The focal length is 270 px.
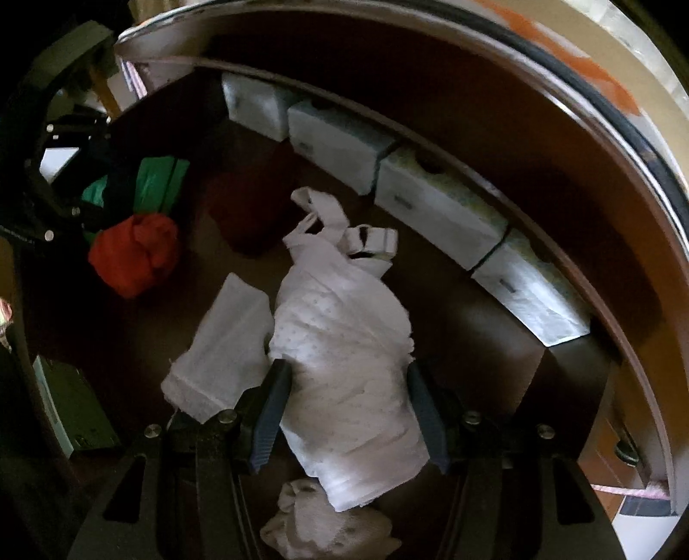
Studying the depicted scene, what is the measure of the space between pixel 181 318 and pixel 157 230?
66 mm

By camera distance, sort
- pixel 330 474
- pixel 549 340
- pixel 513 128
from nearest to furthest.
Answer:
pixel 513 128 → pixel 330 474 → pixel 549 340

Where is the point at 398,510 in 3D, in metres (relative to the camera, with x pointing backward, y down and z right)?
(-0.134, 0.145, 0.034)

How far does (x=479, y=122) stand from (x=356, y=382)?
0.348ft

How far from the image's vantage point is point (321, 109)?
176 millimetres

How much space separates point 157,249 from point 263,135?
0.547 ft

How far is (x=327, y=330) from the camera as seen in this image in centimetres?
10.8

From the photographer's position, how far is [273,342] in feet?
0.378

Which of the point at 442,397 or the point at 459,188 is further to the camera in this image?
the point at 459,188

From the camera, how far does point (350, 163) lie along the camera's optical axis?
194 mm

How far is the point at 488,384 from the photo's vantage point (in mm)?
165

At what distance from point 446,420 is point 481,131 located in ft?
0.327

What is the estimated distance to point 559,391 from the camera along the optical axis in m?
0.125

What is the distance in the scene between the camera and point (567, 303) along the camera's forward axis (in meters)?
0.140

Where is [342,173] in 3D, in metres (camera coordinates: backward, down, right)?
(-0.209, -0.105, -0.005)

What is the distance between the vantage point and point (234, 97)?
20.2cm

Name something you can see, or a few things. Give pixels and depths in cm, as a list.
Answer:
- dark wooden drawer (473, 344): 17.5 cm
- crumpled white dotted cotton garment (344, 344): 10.3 cm

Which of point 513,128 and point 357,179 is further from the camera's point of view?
point 357,179
